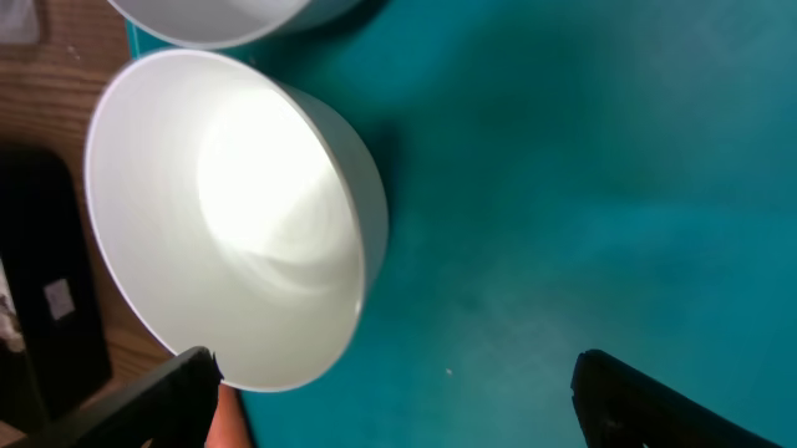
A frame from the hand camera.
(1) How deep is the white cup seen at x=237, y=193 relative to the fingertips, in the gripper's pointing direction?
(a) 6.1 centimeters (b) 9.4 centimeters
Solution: b
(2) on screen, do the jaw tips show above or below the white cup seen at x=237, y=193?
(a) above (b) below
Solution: b
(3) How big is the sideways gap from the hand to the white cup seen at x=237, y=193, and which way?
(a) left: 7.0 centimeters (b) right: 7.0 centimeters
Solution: a
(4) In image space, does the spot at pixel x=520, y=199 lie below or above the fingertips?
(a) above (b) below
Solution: a
